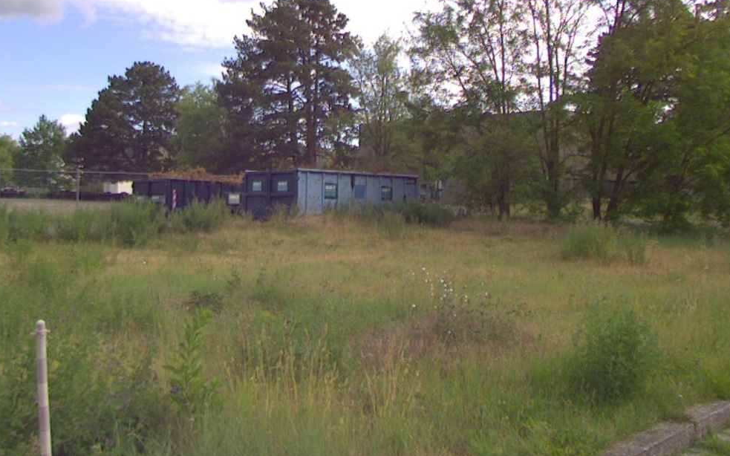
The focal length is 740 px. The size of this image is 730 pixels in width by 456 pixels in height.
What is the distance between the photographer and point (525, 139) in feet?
82.0

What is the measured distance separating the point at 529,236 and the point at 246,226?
24.5ft

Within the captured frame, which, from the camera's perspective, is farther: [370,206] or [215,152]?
[215,152]

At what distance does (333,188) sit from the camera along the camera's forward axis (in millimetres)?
24058

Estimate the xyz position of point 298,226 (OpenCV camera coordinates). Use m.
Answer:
(-1.75, -0.03, 19.27)

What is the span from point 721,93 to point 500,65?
6.90 metres

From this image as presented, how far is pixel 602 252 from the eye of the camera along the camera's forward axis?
52.0 feet

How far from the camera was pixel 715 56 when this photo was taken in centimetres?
2180

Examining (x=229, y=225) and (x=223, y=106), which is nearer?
(x=229, y=225)

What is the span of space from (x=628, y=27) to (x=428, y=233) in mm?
9695

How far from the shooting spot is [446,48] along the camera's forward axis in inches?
1092

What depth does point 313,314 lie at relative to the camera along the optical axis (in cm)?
831

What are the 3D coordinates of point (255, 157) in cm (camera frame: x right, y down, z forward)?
(-1023, -629, 6769)

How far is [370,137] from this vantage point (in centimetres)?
5942

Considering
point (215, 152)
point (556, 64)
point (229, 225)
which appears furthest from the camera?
point (215, 152)

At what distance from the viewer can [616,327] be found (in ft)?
26.1

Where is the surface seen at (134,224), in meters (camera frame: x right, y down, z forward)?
(-4.88, -0.06, 15.06)

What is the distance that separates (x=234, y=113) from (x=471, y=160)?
39702 mm

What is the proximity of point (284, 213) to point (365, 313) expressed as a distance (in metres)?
12.3

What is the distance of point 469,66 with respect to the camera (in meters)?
28.0

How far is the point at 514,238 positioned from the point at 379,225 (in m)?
3.63

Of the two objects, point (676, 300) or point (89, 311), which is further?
point (676, 300)

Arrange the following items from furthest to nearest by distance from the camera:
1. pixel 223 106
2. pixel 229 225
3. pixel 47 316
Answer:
pixel 223 106
pixel 229 225
pixel 47 316
